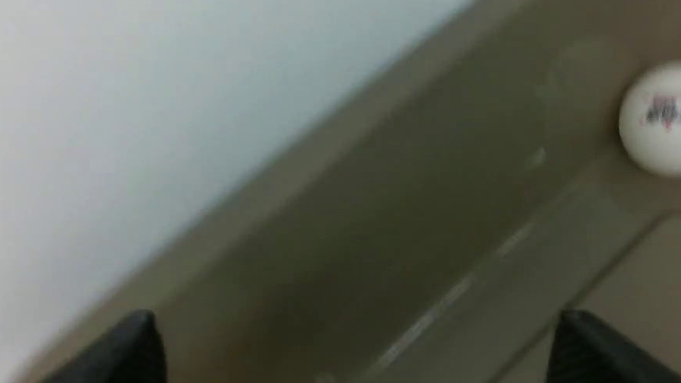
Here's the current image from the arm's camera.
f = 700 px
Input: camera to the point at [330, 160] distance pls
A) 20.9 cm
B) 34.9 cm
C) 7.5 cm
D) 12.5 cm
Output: A
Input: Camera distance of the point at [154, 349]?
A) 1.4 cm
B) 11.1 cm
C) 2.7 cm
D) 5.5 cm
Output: B
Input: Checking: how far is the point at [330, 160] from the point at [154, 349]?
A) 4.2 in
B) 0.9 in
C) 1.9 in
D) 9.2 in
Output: A
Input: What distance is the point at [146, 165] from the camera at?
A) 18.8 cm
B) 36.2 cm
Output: A
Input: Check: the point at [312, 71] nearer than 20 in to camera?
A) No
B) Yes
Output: B
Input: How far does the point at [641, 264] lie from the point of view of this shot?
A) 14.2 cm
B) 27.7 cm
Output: B
